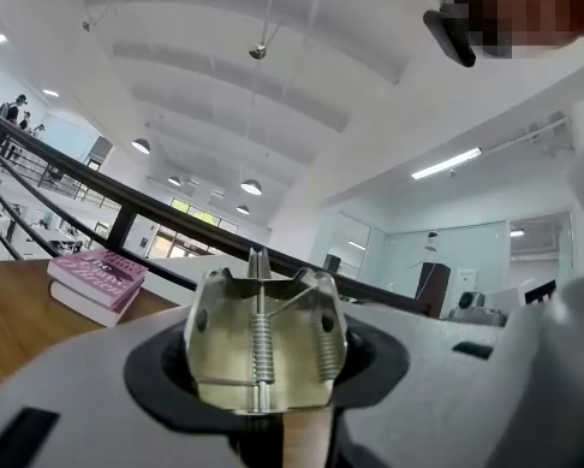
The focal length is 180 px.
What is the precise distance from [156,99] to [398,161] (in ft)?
17.61

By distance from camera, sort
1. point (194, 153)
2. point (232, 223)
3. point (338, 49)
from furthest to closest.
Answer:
1. point (232, 223)
2. point (194, 153)
3. point (338, 49)

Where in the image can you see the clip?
[261,321]

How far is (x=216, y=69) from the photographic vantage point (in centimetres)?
237.7

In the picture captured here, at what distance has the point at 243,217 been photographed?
6.55 meters

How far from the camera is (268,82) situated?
2.57 metres

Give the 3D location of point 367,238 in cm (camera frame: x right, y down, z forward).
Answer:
(182.2, 13.6, 432.1)

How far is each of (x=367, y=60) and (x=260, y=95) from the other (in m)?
2.03

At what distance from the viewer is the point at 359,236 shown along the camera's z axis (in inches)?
168.48

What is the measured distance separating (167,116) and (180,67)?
1.92 meters

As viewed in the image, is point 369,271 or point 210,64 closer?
point 210,64

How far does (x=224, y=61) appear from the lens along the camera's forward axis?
2.21m

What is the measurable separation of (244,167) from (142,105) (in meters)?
3.68

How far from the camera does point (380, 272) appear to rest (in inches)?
161.22

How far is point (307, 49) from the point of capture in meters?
1.80

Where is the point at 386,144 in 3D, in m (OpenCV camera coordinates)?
(1.190, -1.059, 1.977)

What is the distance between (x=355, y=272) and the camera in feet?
13.63

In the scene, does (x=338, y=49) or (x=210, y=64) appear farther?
(x=210, y=64)
